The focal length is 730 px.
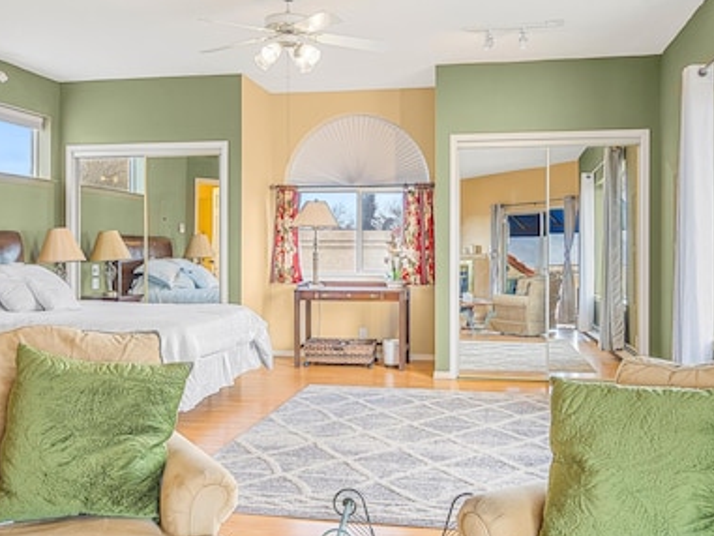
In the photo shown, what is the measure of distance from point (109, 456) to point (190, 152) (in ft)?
16.9

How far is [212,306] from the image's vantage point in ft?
18.9

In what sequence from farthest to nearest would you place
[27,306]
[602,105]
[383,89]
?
[383,89] → [602,105] → [27,306]

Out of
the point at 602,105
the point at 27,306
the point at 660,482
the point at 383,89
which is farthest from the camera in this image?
the point at 383,89

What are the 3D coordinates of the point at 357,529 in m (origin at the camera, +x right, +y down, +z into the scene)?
(0.00, 1.07, 3.03)

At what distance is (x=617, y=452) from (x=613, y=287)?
208 inches

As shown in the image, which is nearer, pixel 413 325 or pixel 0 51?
pixel 0 51

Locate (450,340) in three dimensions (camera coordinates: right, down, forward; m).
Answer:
(0.82, 0.63, 6.46)

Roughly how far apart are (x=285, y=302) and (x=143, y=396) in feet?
17.6

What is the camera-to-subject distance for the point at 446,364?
6488mm

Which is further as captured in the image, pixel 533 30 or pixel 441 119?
pixel 441 119

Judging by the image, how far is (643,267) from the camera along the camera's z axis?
20.3 feet

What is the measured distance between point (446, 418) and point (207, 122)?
3611mm

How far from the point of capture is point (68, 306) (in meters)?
5.54

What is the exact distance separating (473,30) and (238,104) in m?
2.47

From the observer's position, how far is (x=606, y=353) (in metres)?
6.91

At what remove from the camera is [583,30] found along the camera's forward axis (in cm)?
537

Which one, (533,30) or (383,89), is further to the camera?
(383,89)

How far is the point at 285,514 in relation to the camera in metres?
3.26

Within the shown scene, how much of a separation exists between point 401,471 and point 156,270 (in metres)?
3.86

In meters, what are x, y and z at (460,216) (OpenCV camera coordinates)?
(0.91, -0.46, 6.43)

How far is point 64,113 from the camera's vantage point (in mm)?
7034

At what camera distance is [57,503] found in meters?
1.99
